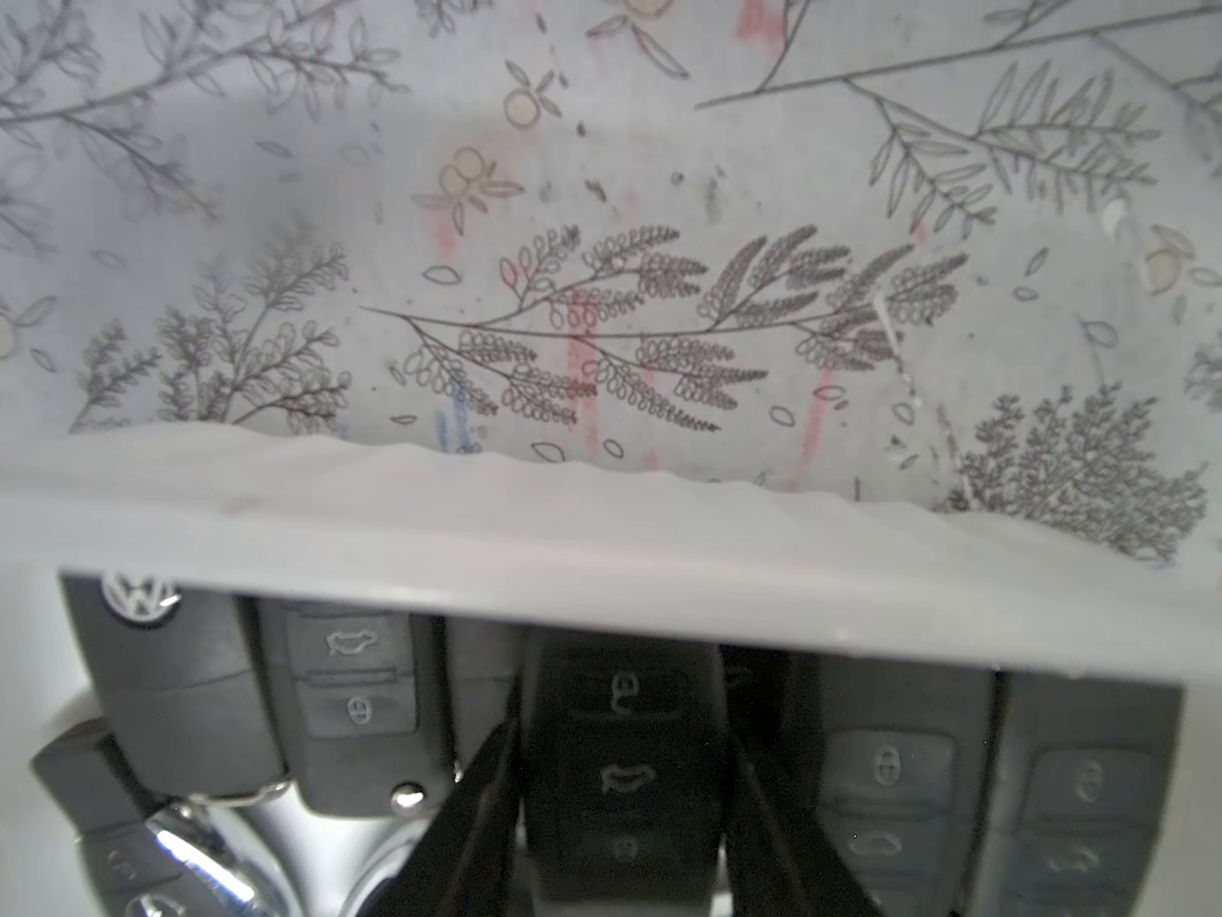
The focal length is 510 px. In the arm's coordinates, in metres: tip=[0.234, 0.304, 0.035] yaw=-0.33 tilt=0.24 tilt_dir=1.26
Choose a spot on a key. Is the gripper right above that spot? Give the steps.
Key: pixel (621, 763)
Where the gripper would land: (623, 752)
Offset right in the picture ≈ -0.001 m
Offset up in the picture ≈ 0.011 m (measured parallel to the ground, though from here the point appears below the landing spot)
Picture right, in the arm's axes = (cos(yaw), sin(yaw)) = (cos(-0.33), sin(-0.33)) = (0.946, -0.324)
Picture up, in the arm's axes = (-sin(yaw), cos(yaw)) = (0.324, 0.946)
Move = offset right × picture right + offset up × picture up = -0.001 × (0.946, -0.324) + 0.011 × (0.324, 0.946) = (0.003, 0.011) m
New position = tip + move = (0.234, 0.304) + (0.003, 0.011) = (0.237, 0.315) m
Distance to move = √(0.003² + 0.011²) = 0.011 m
Lined up (within 0.02 m)? 0.011 < 0.02, so yes
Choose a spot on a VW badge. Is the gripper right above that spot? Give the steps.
VW badge: pixel (140, 593)
Where the gripper would land: (623, 752)
Offset right in the picture ≈ -0.086 m
Offset up in the picture ≈ 0.029 m
Picture right, in the arm's axes = (cos(yaw), sin(yaw)) = (cos(-0.33), sin(-0.33)) = (0.946, -0.324)
Picture up, in the arm's axes = (-sin(yaw), cos(yaw)) = (0.324, 0.946)
Move = offset right × picture right + offset up × picture up = -0.086 × (0.946, -0.324) + 0.029 × (0.324, 0.946) = (-0.072, 0.055) m
New position = tip + move = (0.234, 0.304) + (-0.072, 0.055) = (0.162, 0.359) m
Distance to move = √((-0.072)² + 0.055²) = 0.091 m
Lined up (within 0.02 m)? 0.091 ≥ 0.02, so no
